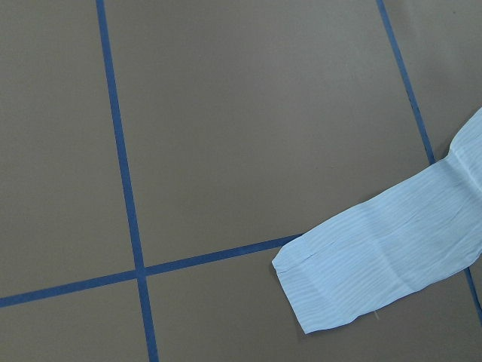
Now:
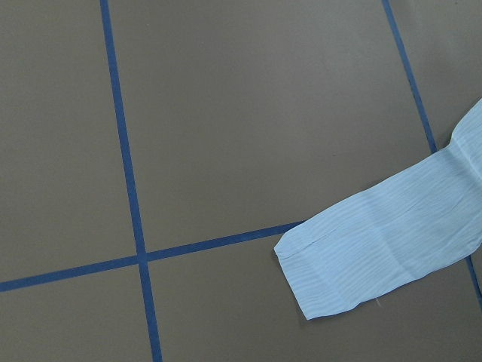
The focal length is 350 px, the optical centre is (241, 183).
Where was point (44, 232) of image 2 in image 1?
[42, 247]
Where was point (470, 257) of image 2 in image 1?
[469, 269]
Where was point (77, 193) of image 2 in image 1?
[75, 208]
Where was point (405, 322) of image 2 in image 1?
[404, 335]
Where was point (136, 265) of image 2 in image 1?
[135, 280]
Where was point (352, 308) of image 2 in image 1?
[350, 322]
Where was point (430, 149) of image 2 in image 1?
[428, 161]
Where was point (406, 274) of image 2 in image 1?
[404, 286]
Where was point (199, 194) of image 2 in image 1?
[198, 207]
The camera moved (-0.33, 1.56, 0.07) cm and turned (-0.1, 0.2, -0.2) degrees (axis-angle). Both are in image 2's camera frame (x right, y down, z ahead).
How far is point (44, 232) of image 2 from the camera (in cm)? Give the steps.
In image 1: (42, 247)
Lens distortion: small
With the camera's turn undone = (42, 247) rotated by (0.1, -0.2, 0.2) degrees = (40, 246)
Disparity in y = 246 − 232 = 14 px
Pixels from centre = 246 − 183 = 63 px
Depth = (focal length × move down − pixels from centre × move ahead) / disparity = (350 × 1.56 − 63 × 0.07) / 14 = (546 − 4.41) / 14 = 541.59 / 14 = 38.7 cm
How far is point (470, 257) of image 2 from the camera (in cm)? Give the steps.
In image 1: (469, 269)
Lens distortion: small
With the camera's turn undone = (469, 269) rotated by (0.1, -0.2, 0.2) degrees = (467, 269)
Disparity in y = 269 − 257 = 12 px
Pixels from centre = 269 − 183 = 86 px
Depth = (focal length × move down − pixels from centre × move ahead) / disparity = (350 × 1.56 − 86 × 0.07) / 12 = (546 − 6.02) / 12 = 539.98 / 12 = 45.0 cm
